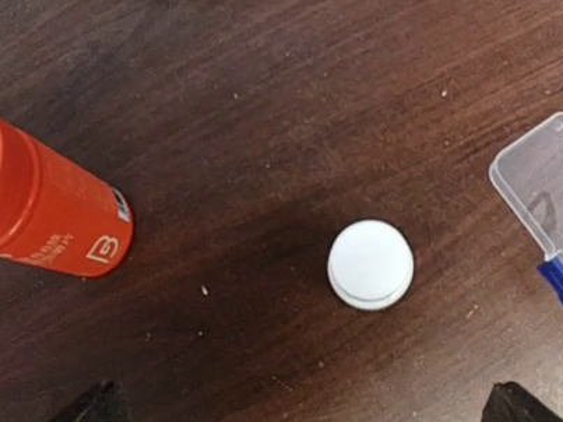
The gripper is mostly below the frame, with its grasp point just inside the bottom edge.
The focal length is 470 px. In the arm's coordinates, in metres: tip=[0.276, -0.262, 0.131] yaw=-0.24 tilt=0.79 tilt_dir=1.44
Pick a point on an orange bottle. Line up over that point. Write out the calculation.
Orange bottle: at (0, 194)
Spot straight below the gripper: (337, 374)
Error right in the image: about -0.109 m
Error up in the image: about 0.058 m
Image right, in the arm's axes = (cos(yaw), sin(yaw)) = (cos(-0.24), sin(-0.24)) = (0.971, -0.238)
Image up, in the arm's axes = (-sin(yaw), cos(yaw)) = (0.238, 0.971)
Move = error right * image right + error up * image up = -0.109 * (0.971, -0.238) + 0.058 * (0.238, 0.971) = (-0.092, 0.082) m
New position = tip + move = (0.276, -0.262) + (-0.092, 0.082) = (0.184, -0.180) m
Distance to move = sqrt((-0.092)^2 + 0.082^2) = 0.123 m
Lined up before moving (within 0.02 m)? 0.123 >= 0.02, so no
